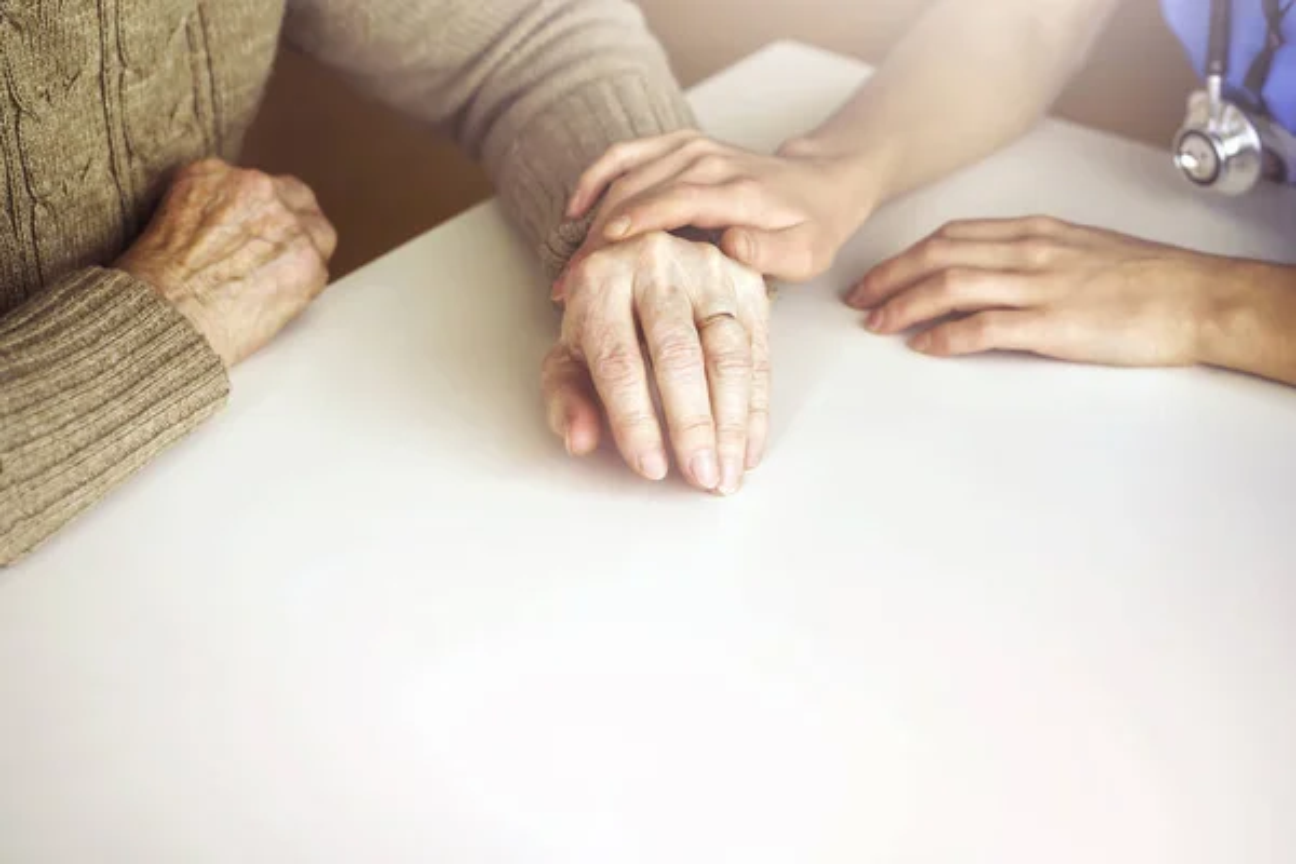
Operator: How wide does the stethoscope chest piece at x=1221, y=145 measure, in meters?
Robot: 0.041 meters
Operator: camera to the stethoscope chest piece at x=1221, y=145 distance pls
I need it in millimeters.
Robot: 941 millimeters
